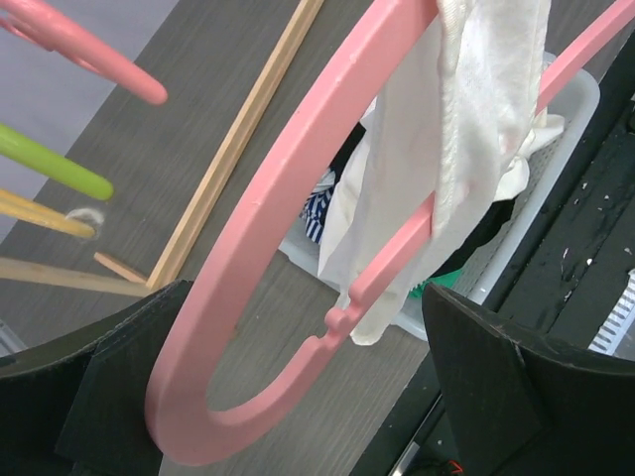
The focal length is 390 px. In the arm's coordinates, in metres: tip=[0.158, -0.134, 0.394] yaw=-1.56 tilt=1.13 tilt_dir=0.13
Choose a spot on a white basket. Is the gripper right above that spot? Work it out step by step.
White basket: pixel (576, 101)
Where the gripper would land: (309, 287)
Gap right in the picture ~ 0.230 m
Gap up in the picture ~ 0.233 m
Picture right, in the arm's axes = (cos(yaw), sin(yaw)) = (cos(-1.56), sin(-1.56)) = (0.011, -1.000)
Picture up, in the arm's axes = (-sin(yaw), cos(yaw)) = (1.000, 0.011)
Move = gap right * picture right + gap up * picture up = 0.230 * (0.011, -1.000) + 0.233 * (1.000, 0.011) = (0.236, -0.227) m
Goal = tip + move = (0.158, -0.134) + (0.236, -0.227) = (0.394, -0.361) m
Distance to move = sqrt(0.236**2 + (-0.227)**2) = 0.327 m
Lined up (within 0.02 m)? 0.327 >= 0.02, so no
